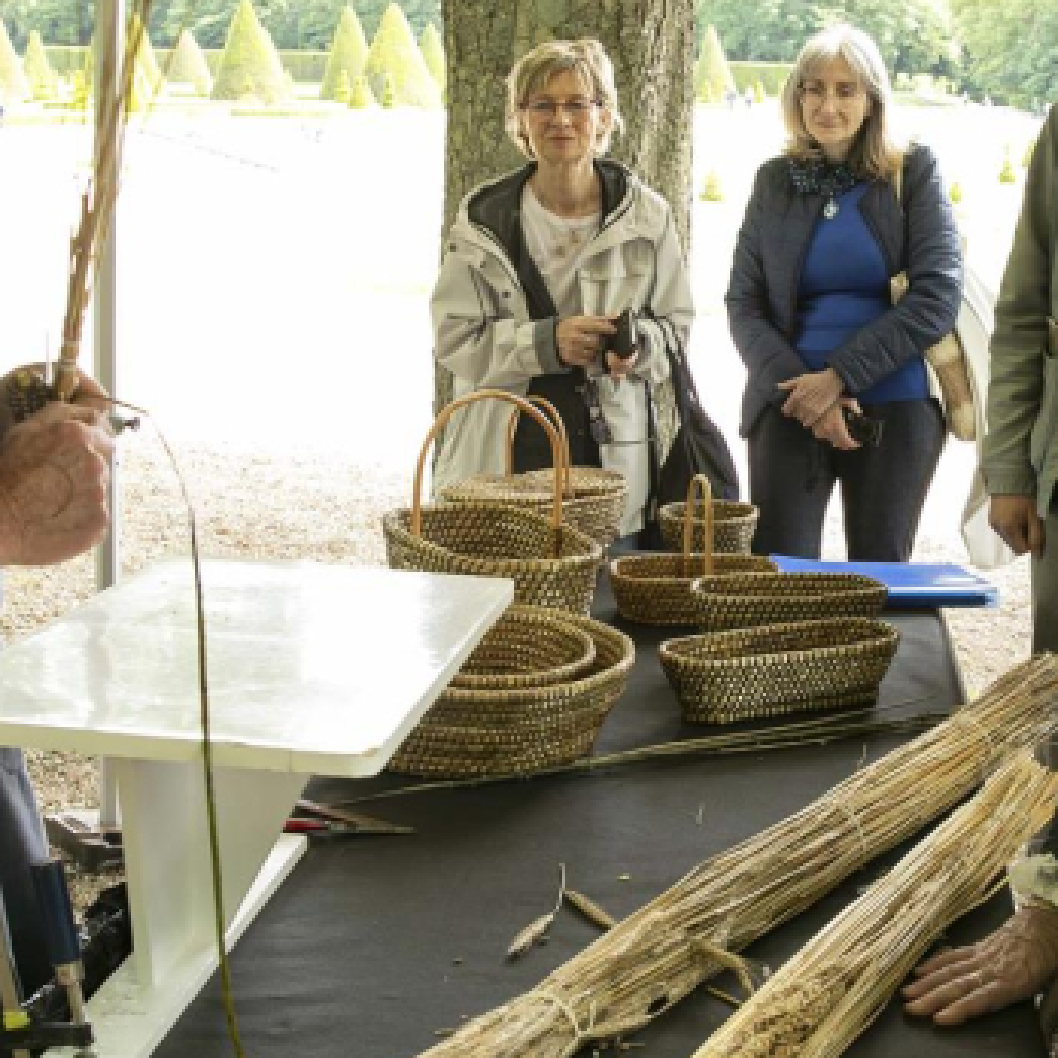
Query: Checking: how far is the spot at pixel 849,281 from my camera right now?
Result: Approximately 13.3 feet.
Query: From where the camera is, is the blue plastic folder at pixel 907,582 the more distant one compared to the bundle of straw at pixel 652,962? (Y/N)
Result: Y
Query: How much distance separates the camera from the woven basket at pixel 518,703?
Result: It's 7.1 feet away.
